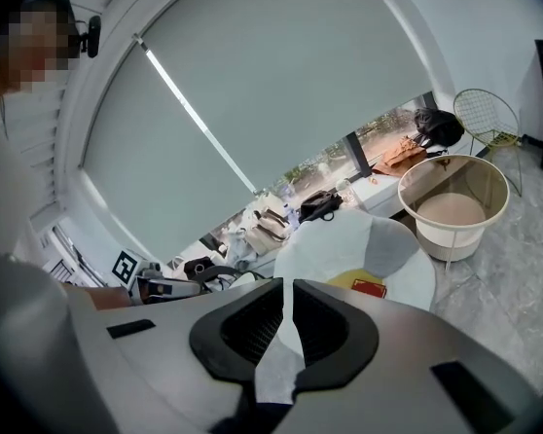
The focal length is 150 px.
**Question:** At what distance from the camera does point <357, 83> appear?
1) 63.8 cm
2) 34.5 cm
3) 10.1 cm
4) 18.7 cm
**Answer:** 1

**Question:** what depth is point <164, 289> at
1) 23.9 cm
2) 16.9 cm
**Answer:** 1

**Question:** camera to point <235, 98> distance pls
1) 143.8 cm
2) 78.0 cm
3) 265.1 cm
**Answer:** 2

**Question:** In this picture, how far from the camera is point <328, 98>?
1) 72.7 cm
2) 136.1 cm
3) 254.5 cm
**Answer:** 1

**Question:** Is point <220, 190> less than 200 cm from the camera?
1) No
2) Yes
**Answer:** 2

